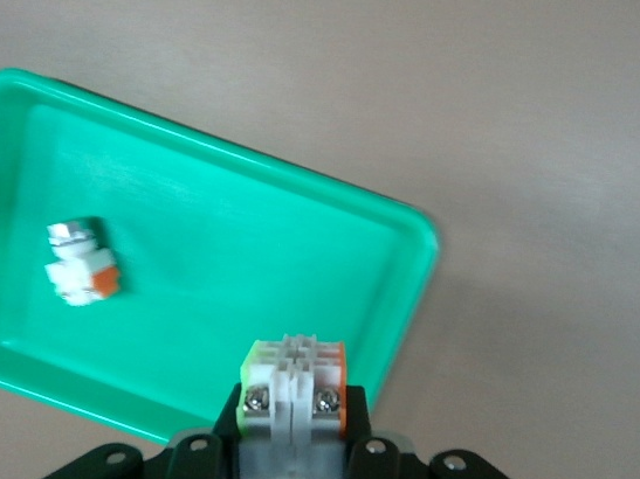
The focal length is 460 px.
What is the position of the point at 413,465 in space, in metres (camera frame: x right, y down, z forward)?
(0.024, 0.058, 0.114)

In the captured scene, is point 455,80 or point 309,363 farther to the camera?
point 455,80

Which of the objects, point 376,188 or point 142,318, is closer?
point 376,188

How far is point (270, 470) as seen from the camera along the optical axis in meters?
0.122

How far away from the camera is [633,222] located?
0.327m

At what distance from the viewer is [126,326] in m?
0.376

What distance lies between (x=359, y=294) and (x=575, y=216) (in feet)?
0.554

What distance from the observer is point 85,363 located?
0.387m

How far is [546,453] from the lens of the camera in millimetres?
375

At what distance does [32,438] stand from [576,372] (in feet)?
1.570

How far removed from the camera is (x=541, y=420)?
0.368 metres

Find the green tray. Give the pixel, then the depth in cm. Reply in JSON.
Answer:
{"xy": [241, 264], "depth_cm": 35.5}

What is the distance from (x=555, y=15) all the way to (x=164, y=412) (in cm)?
42.3

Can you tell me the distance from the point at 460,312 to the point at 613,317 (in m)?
0.118

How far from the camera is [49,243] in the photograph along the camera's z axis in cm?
36.4

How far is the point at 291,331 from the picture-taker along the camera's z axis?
14.32 inches

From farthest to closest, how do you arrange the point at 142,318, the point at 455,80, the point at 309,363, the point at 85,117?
the point at 142,318 → the point at 85,117 → the point at 455,80 → the point at 309,363

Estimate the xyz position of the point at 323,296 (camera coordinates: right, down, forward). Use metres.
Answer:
(0.003, 0.045, 0.355)
